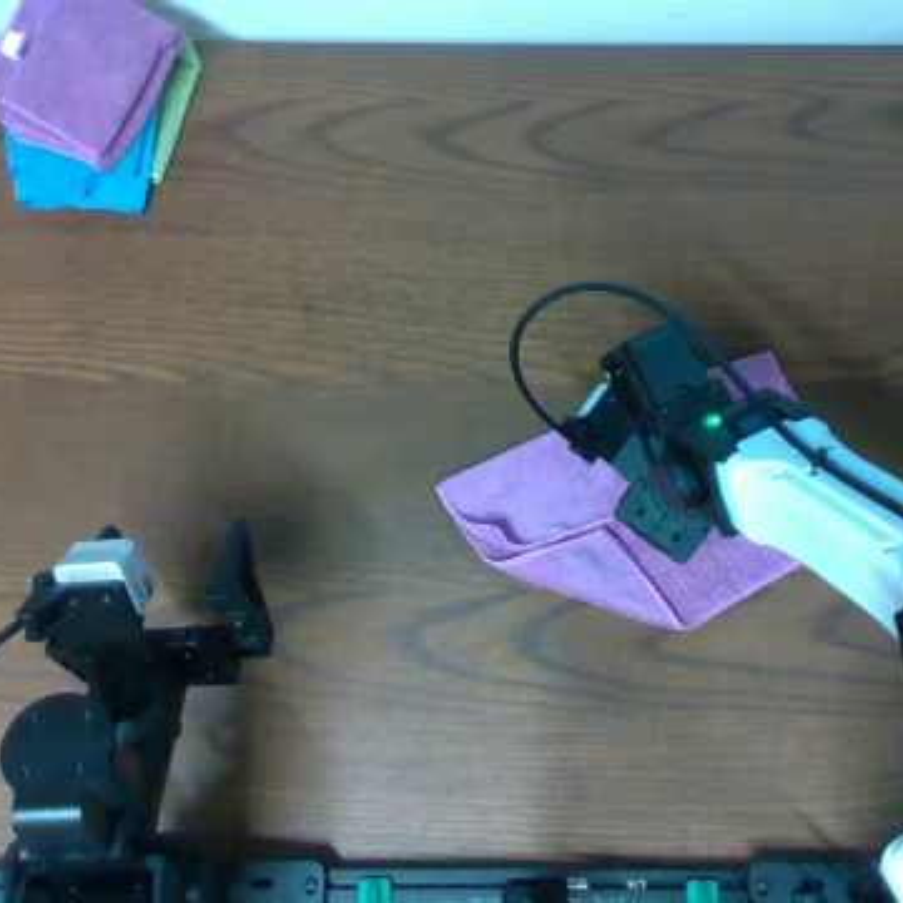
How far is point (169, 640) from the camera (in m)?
0.68
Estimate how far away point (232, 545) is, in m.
0.72
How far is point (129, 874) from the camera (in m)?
0.64
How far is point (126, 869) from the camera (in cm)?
63.2
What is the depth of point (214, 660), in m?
0.69
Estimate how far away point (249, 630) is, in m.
0.70
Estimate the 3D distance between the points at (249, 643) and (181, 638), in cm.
5.5
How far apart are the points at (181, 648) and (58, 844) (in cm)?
13.2
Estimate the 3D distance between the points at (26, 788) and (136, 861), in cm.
8.7
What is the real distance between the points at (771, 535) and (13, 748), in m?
0.41
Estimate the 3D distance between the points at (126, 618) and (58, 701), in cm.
10.2
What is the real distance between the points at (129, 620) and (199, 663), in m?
0.05
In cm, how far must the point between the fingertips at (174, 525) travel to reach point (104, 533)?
4.6
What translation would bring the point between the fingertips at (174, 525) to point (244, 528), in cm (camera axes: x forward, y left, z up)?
-1.1, -4.9, -0.1
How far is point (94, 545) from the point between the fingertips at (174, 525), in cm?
5.2
